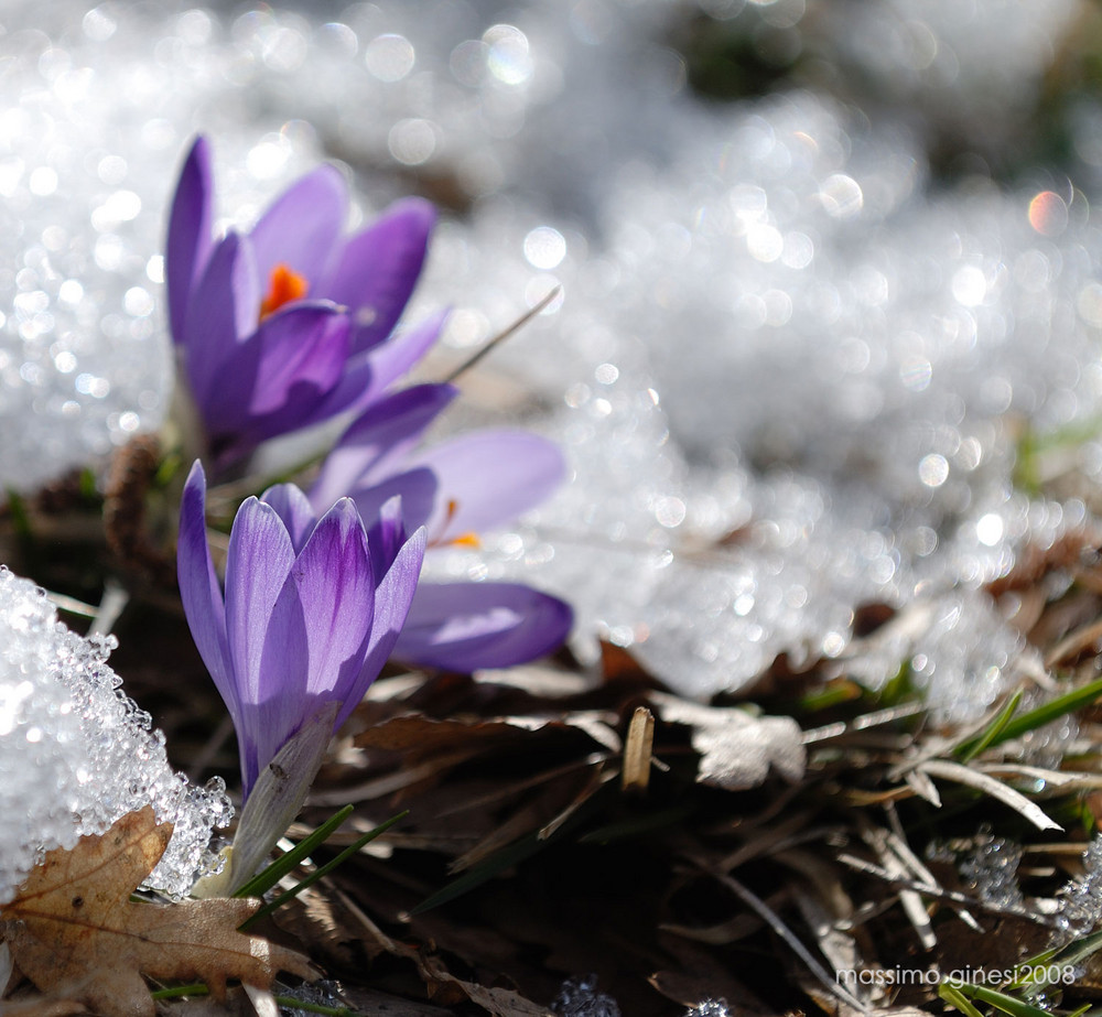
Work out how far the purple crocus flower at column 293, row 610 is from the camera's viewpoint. 0.189 m
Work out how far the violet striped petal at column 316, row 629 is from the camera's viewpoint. 0.190 m
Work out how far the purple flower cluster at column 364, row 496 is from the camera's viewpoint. 0.229 m
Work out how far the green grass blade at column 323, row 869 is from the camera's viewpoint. 0.194 m
